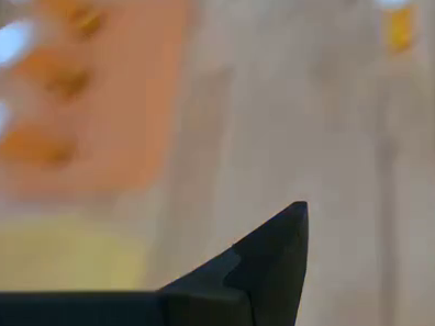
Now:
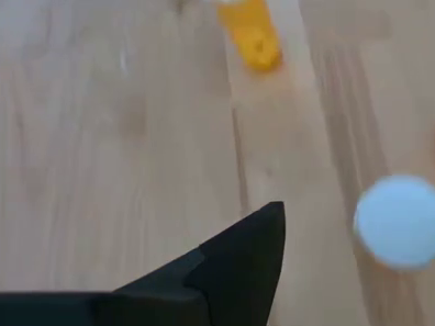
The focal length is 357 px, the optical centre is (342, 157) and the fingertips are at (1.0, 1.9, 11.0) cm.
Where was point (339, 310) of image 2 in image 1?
[427, 184]
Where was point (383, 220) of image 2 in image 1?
out of view
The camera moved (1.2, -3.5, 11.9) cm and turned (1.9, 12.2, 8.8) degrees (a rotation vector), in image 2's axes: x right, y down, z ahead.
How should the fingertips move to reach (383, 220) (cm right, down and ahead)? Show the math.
In image 1: out of view, so can't triangulate
Estimated depth ≈ 10.2 cm
Right of the camera = (x - centre x) × depth / focal length = (383 - 342) × 10.2 / 357 = 1.2 cm
Down from the camera = (y - centre y) × depth / focal length = (220 - 157) × 10.2 / 357 = 1.8 cm
From the fingertips = (right, down, depth) - fingertips = (1.2, 1.8, 10.2) - (1.0, 1.9, 11.0) = (0.2, -0.1, -0.8) cm
Is that point where the fingertips would close? yes
